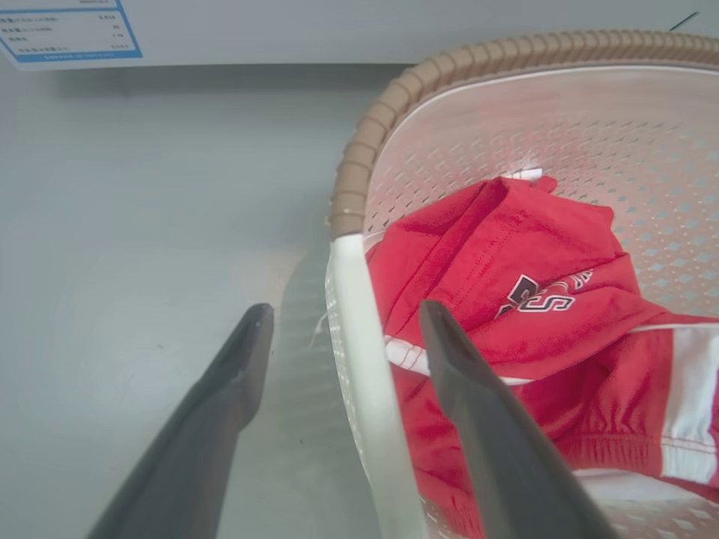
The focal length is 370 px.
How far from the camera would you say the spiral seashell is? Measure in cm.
No spiral seashell visible.
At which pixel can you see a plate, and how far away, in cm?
Not found.
Quick one: depth of the spot at pixel 102,182? Measure in cm.
23.2 centimeters.
Point to the blue-printed label, then give the depth in cm.
62,31, 18.7 centimeters
depth from camera for the spot at pixel 162,32
Measure in cm.
20.1 centimeters.
